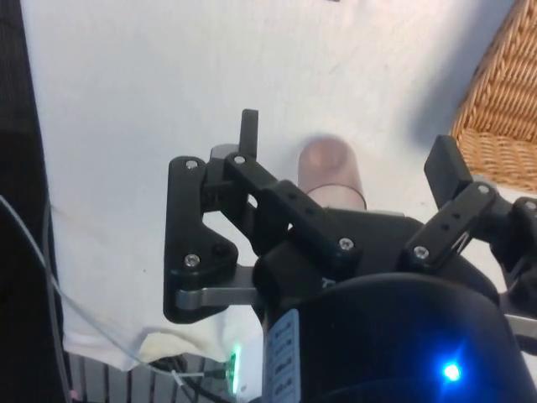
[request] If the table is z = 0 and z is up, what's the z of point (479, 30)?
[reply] 0.0 cm
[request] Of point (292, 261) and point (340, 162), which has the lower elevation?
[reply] Point (340, 162)
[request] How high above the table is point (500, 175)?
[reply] 5.5 cm
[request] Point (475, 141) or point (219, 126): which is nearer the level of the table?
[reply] Point (219, 126)
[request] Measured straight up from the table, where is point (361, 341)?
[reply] 42.2 cm
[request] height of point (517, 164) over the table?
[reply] 3.9 cm
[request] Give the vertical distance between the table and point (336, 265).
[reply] 39.2 cm
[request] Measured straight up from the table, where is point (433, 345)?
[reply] 42.3 cm
